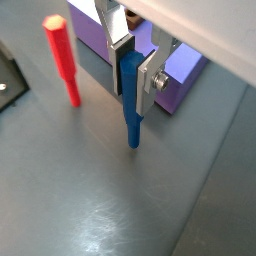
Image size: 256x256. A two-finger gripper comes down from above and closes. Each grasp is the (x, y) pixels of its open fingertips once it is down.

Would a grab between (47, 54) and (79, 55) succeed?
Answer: Yes

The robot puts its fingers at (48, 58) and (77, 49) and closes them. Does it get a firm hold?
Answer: Yes

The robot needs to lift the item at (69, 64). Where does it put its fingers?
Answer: [[45, 61], [81, 48]]

